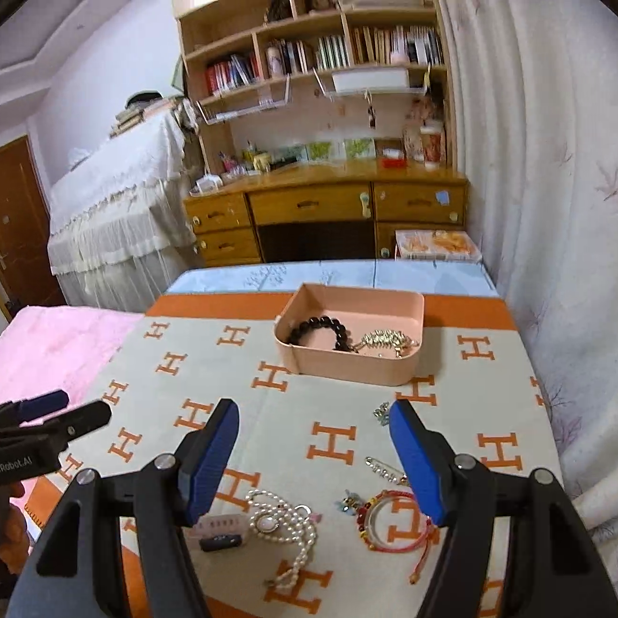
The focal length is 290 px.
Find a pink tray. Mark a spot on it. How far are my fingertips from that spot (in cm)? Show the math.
Where the fingertips would meet: pixel (316, 407), depth ≈ 12.9 cm
Pink tray: pixel (364, 310), depth ≈ 41.5 cm
Forward = object depth - fingertip depth = 41.5 - 12.9 = 28.6 cm
Right of the fingertips ≈ 7.1 cm
Down from the fingertips ≈ -6.1 cm
Straight-line distance = sqrt(forward^2 + right^2 + down^2) = sqrt(28.6^2 + 7.1^2 + (-6.1)^2) = 30.1 cm
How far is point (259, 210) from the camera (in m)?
1.10
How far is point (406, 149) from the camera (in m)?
1.14
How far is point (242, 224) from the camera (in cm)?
115.8
